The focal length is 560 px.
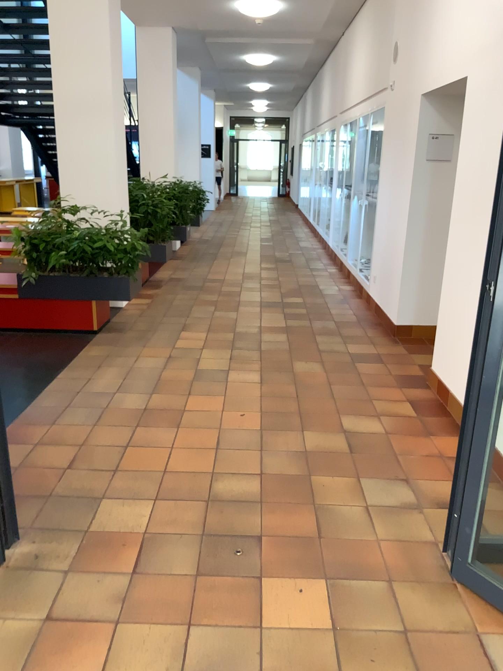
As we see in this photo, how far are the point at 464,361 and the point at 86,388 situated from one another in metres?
2.55

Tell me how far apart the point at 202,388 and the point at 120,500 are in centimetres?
143

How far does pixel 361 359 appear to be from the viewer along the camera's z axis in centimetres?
465

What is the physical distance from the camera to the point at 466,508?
2.10m

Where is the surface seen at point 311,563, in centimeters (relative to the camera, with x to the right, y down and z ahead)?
(25, 96, 228)

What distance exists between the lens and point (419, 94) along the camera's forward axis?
4465mm

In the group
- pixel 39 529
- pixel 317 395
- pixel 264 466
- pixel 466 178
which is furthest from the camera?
pixel 317 395

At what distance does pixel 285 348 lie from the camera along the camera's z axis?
16.0ft

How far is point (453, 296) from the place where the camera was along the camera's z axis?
3709 mm

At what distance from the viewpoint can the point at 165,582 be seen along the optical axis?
7.08 feet

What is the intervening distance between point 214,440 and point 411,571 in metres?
1.37

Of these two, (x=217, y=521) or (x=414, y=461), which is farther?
(x=414, y=461)

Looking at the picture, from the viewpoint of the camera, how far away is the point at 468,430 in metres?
2.13

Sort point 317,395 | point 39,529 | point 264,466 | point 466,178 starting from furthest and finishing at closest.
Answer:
1. point 317,395
2. point 466,178
3. point 264,466
4. point 39,529

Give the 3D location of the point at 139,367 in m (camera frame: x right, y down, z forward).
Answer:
(-0.87, 0.30, 4.38)

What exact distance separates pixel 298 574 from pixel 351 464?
92 cm

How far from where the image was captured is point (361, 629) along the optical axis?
196 centimetres

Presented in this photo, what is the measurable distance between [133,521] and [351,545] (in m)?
0.96

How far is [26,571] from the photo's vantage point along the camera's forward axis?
86.6 inches

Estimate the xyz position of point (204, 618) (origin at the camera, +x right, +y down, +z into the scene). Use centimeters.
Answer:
(-16, 103, 199)

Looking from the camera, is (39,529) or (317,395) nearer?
(39,529)

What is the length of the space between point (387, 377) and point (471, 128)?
6.00 ft

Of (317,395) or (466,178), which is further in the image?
(317,395)
